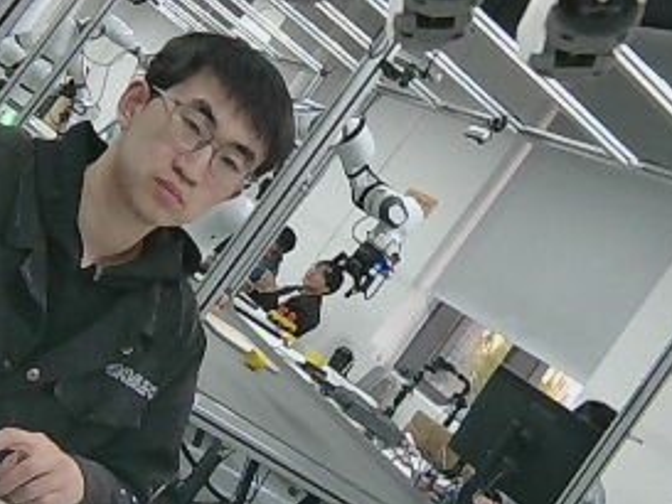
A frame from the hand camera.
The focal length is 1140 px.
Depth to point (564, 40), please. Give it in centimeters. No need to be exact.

Approx. 23 centimeters

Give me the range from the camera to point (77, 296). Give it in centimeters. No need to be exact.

Approx. 131 centimeters

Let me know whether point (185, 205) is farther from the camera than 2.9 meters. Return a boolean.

False

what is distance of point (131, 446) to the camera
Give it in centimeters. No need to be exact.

Approx. 136 centimeters

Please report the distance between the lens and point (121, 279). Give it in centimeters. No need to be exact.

Approx. 133 centimeters

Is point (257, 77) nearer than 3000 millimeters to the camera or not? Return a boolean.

True

